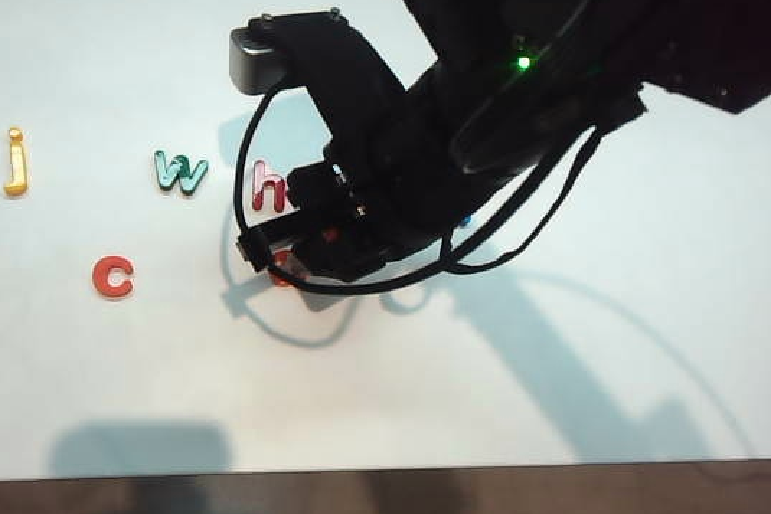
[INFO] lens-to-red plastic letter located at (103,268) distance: 38.2 cm
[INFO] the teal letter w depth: 40.0 cm
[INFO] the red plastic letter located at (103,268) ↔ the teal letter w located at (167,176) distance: 7.0 cm
